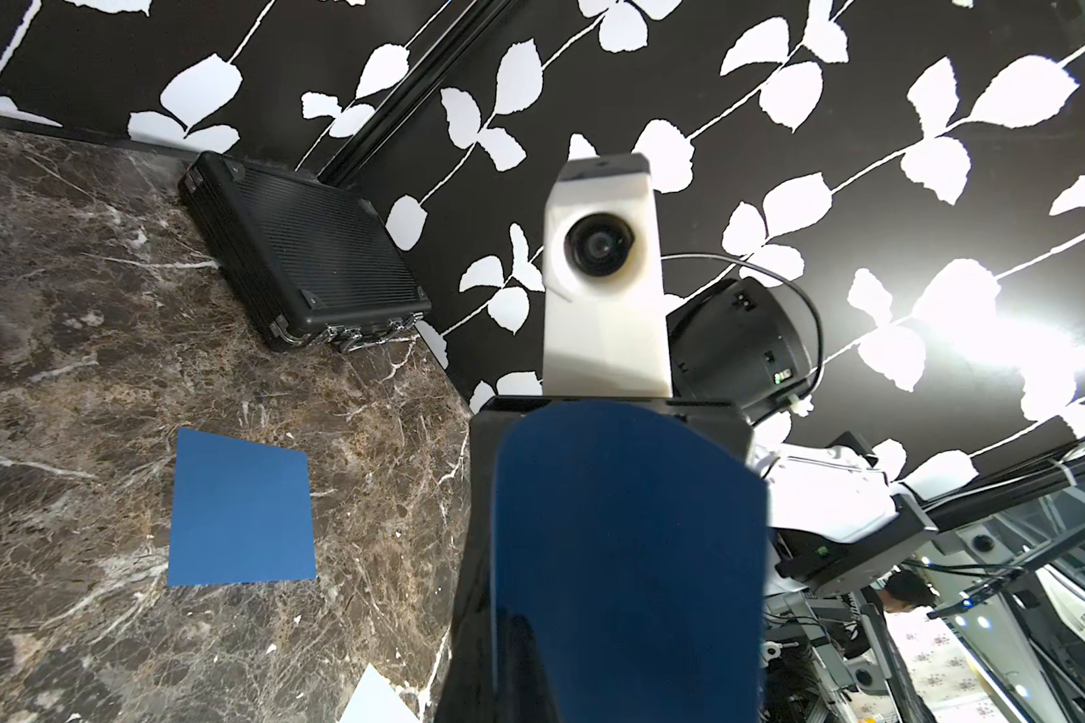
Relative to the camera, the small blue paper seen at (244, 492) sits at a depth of 383 mm.
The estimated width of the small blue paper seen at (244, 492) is 112 mm.
